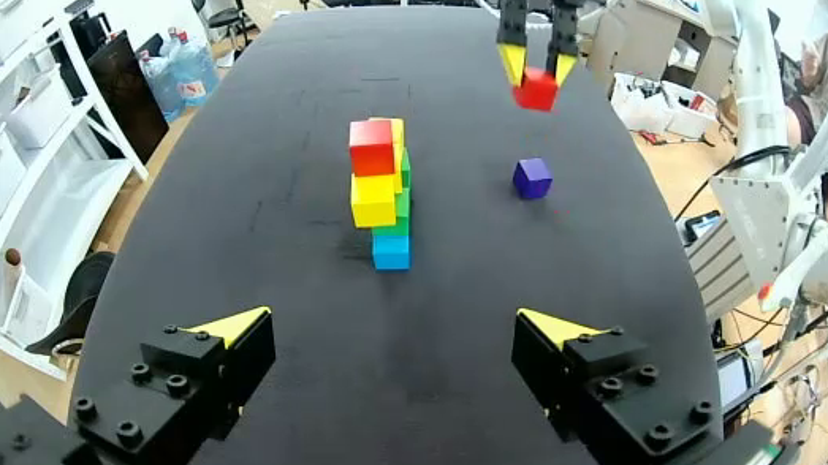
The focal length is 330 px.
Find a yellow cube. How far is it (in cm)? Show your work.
Position in the image: (371, 200)
Opposite edges: (372, 177), (372, 226)
Apparent size = 226 − 177 = 49 px
True size ≈ 3.6 cm
Distance = focal length × true size / apparent size = 330 × 3.6 / 49 = 24.2 cm
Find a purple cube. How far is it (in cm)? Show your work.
Position in the image: (532, 177)
Opposite edges: (532, 158), (532, 198)
Apparent size = 198 − 158 = 40 px
True size ≈ 4.2 cm
Distance = focal length × true size / apparent size = 330 × 4.2 / 40 = 34.6 cm
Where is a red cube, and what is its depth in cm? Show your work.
Position in the image: (371, 138)
Opposite edges: (370, 120), (373, 175)
Apparent size = √((373 − 370)² + (175 − 120)²) = 55 px
True size ≈ 4.0 cm
Distance = focal length × true size / apparent size = 330 × 4.0 / 55 = 24.0 cm
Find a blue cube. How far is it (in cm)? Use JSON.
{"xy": [393, 255], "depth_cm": 27.5}
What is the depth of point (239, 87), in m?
0.51
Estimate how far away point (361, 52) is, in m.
0.56
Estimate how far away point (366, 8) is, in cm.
73.5
